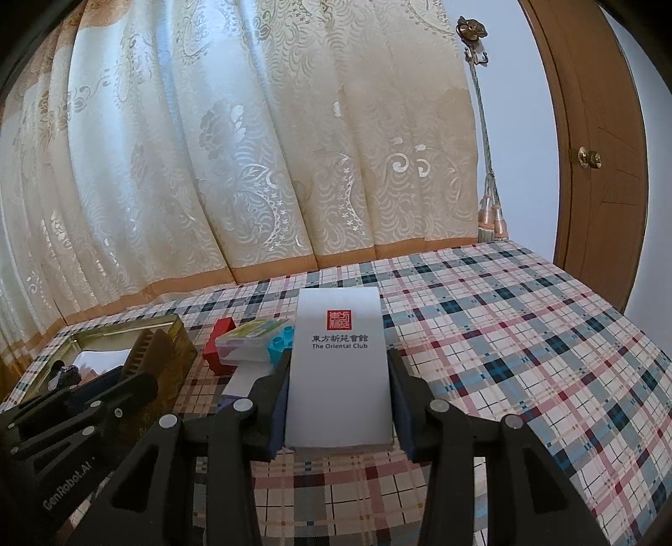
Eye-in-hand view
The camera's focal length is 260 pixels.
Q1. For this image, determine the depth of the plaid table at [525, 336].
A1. Roughly 21 cm.

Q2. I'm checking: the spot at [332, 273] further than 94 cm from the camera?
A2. Nope.

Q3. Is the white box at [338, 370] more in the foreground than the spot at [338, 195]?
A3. Yep.

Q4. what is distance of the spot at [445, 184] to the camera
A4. Approximately 37 cm.

